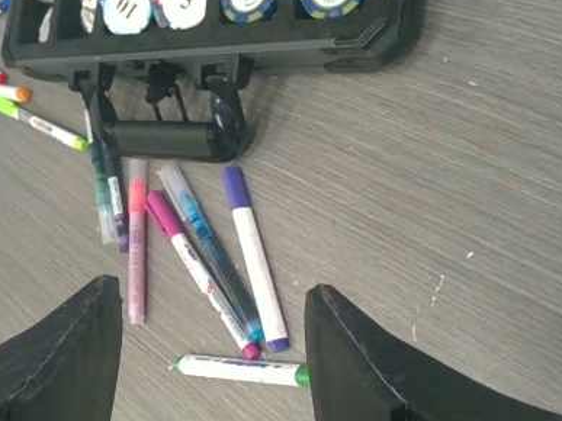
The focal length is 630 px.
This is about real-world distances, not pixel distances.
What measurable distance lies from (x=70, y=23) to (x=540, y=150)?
34.1 cm

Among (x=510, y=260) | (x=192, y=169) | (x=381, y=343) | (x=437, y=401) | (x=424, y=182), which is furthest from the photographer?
(x=192, y=169)

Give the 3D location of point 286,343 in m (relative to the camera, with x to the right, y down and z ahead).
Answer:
(0.003, 0.080, 0.377)

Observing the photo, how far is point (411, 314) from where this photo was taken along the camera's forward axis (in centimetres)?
34.4

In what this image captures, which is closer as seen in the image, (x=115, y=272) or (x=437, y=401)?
(x=437, y=401)

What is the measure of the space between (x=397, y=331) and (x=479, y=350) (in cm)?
4.4

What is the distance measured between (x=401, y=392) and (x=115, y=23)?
0.398 m

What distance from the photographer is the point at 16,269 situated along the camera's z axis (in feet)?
1.724

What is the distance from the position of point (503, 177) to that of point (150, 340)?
0.254m

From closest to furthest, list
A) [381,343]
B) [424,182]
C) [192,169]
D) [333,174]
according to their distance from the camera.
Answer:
1. [381,343]
2. [424,182]
3. [333,174]
4. [192,169]

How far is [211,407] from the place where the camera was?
40.1 cm

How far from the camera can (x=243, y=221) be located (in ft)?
1.302

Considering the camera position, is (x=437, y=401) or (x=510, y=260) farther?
(x=510, y=260)

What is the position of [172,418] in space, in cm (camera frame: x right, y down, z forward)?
(-7.3, 14.0, 41.5)

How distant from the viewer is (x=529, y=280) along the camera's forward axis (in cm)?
31.6

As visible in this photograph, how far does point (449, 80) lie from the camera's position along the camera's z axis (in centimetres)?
35.2

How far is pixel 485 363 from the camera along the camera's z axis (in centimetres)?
32.1

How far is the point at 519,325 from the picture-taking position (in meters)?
0.315

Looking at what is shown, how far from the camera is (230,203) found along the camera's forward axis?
1.365 feet

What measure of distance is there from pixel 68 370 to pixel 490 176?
27.9 cm

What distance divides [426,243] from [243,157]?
0.135m

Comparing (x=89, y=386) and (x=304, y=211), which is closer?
(x=89, y=386)

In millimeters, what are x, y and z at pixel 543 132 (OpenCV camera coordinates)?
(129, -38, 323)
